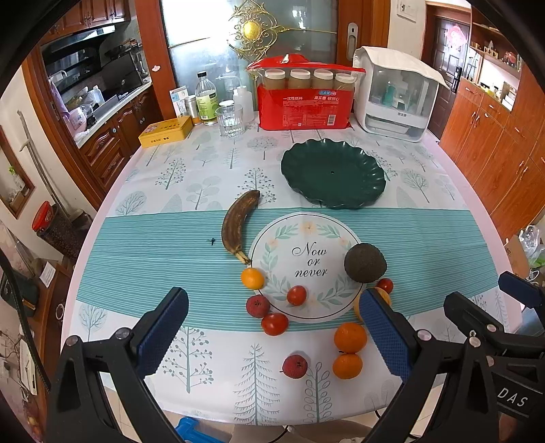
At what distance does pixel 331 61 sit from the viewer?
55.1cm

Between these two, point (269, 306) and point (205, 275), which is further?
point (205, 275)

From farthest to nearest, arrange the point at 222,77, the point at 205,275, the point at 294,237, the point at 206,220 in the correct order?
1. the point at 222,77
2. the point at 206,220
3. the point at 294,237
4. the point at 205,275

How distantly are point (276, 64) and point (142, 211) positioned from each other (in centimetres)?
49.7

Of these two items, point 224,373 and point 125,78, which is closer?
point 224,373

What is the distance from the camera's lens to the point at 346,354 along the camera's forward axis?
22.7 centimetres

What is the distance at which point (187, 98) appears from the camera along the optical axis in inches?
22.62

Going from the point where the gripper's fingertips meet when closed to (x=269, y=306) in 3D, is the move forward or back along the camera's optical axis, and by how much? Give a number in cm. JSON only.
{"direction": "forward", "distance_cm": 15.1}

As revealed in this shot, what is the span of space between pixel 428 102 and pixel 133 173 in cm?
94.8

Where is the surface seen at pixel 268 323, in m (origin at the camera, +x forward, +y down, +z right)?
(0.257, 0.121, -0.004)

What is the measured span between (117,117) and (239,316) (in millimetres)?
1776

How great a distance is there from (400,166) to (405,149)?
12.6 centimetres

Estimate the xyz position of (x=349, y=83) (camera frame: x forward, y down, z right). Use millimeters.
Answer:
(448, -412, 218)

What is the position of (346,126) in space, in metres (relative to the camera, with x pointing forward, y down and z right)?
(0.599, -0.346, 0.250)

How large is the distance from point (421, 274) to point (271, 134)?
53.1 cm

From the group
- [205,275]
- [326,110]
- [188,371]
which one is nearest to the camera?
[188,371]

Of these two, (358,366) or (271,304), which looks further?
(271,304)

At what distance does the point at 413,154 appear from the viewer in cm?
51.7

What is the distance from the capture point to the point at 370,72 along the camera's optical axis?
1.370ft

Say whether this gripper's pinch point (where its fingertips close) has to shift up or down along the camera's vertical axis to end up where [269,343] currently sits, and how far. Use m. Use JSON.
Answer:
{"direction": "down", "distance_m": 0.122}

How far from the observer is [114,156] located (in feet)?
3.927

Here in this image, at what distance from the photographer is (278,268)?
0.331 meters

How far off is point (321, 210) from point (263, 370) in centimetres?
29.8

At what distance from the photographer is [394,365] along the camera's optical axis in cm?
6.3

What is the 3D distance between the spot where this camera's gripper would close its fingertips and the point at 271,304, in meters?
0.183

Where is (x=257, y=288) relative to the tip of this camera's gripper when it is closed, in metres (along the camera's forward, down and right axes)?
(0.168, 0.050, -0.021)

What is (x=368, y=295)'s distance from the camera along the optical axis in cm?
10.0
